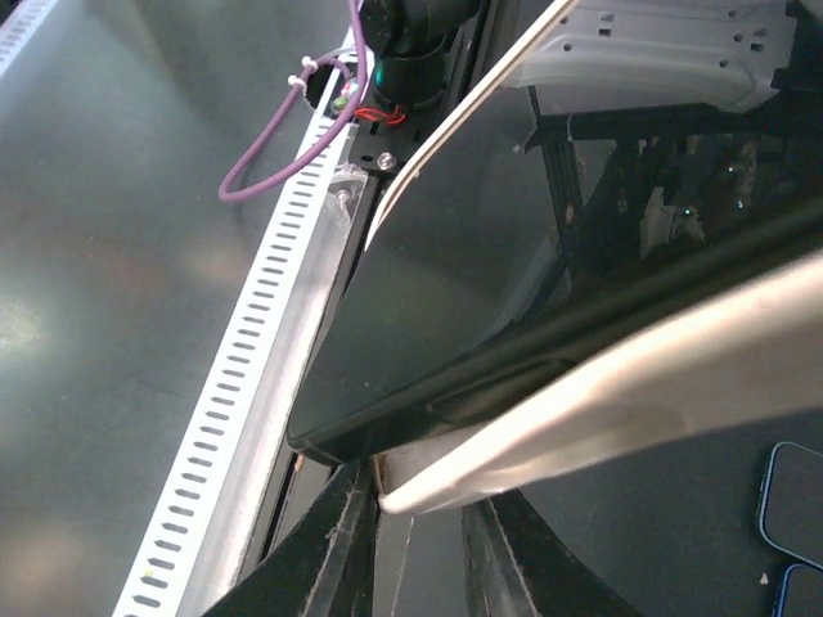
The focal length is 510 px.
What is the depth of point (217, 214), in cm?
43.6
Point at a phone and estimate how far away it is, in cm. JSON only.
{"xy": [790, 517], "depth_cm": 31.8}
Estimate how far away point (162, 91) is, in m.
0.498
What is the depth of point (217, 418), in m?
0.363
